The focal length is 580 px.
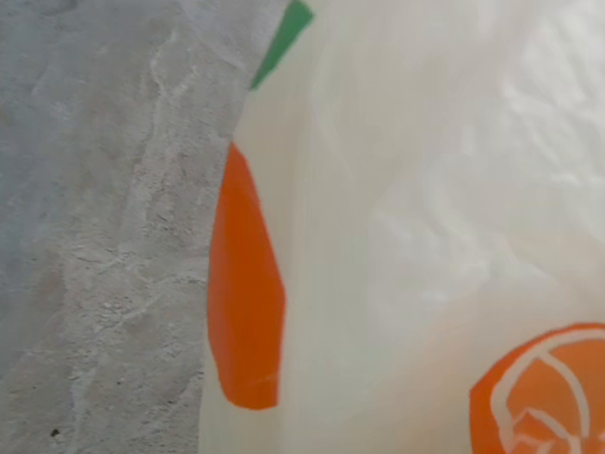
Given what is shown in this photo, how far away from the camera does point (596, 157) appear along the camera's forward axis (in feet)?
0.204

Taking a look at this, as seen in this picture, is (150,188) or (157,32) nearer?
(150,188)

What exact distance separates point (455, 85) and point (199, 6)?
1.506 feet

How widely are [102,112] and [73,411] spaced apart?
0.179 m

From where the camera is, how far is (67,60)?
432 millimetres

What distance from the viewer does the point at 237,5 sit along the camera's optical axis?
1.661 ft

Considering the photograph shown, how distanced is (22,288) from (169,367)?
78 mm

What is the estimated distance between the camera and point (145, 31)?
0.465 meters

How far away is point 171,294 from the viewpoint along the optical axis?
358 mm

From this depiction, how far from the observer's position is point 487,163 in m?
0.068

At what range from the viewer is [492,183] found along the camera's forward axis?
2.70 inches

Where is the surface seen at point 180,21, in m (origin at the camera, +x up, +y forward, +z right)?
(0.146, 0.479, -0.085)

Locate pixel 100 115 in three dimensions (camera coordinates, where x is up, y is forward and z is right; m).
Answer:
(0.066, 0.414, -0.117)

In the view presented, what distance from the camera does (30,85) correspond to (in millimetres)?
414

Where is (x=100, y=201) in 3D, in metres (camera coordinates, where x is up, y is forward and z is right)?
(0.015, 0.381, -0.107)

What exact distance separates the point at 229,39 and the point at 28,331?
0.244 metres

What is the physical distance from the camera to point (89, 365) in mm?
329

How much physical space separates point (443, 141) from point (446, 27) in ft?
0.043

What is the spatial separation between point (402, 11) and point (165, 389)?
287mm
